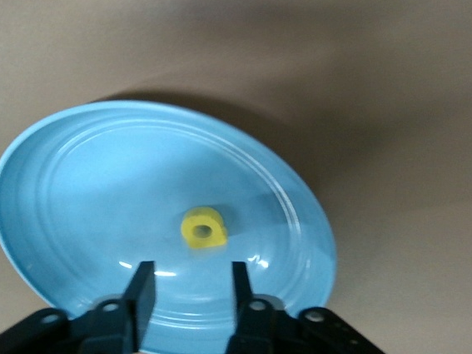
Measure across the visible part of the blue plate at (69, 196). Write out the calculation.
Actual size ≈ 18.5 cm
Edges: (5, 150), (324, 304)
Apparent size = sqrt((324 - 5)^2 + (304 - 150)^2) = 354 px
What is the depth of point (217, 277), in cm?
21.0
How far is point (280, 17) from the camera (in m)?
0.137
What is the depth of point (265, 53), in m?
0.145
